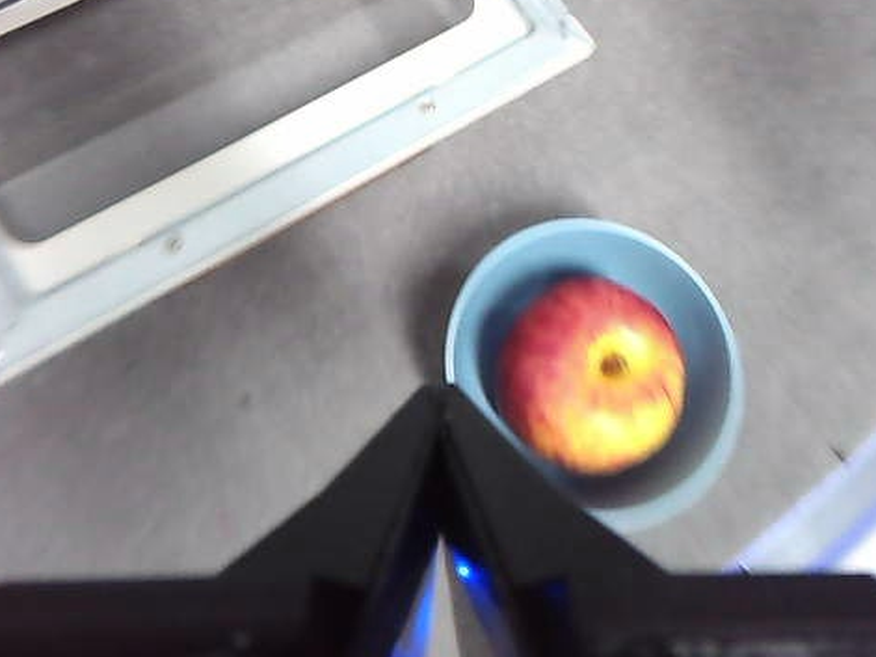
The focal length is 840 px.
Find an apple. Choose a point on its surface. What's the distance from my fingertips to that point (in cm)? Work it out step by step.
Where the fingertips would meet: pixel (444, 444), depth: about 12.3 cm
Apple: pixel (592, 365), depth: about 32.8 cm
Forward = object depth - fingertip depth = 32.8 - 12.3 = 20.5 cm
Right of the fingertips: about 5.9 cm
Down from the fingertips: about 1.9 cm
Straight-line distance = sqrt(forward^2 + right^2 + down^2) = sqrt(20.5^2 + 5.9^2 + 1.9^2) = 21.4 cm
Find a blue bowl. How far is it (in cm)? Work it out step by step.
Pixel: (633, 499)
Edge pixels: (494, 250), (720, 471)
Span in the image = sqrt((720 - 494)^2 + (471 - 250)^2) = 316 px
Actual span: about 12.1 cm
Depth = focal length * actual span / span in the image = 840 * 12.1 / 316 = 32.2 cm
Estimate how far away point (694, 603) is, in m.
0.055
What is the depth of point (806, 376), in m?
0.403
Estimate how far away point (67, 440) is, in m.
0.345
